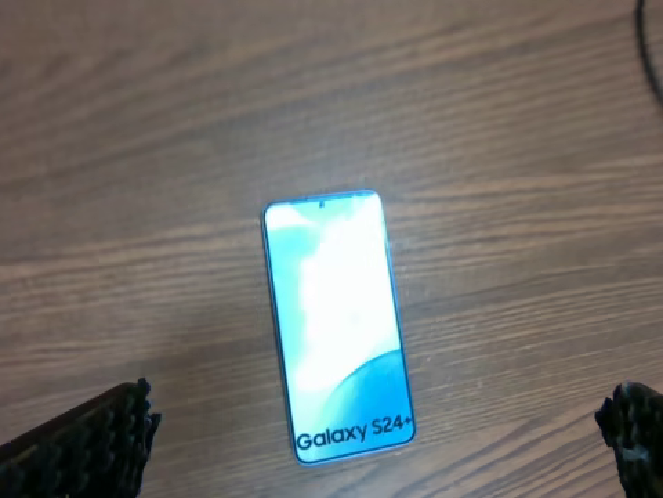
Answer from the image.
How far back from the lens is the surface at (645, 137)?
32 centimeters
i need the depth for the surface at (341, 361)
27 centimeters
Check whether the distance from the camera to the surface at (181, 425) is below 50 centimeters. (yes/no)
yes
Please tell me the depth of the surface at (40, 422) as seen from the camera.
26 centimeters
Need depth of the surface at (444, 114) from the camera.
31 centimeters
Say the depth of the surface at (116, 89).
29 centimeters
From the surface at (444, 114), how far is the surface at (181, 425)?
26 centimeters
Let me know the depth of the surface at (116, 29).
29 centimeters
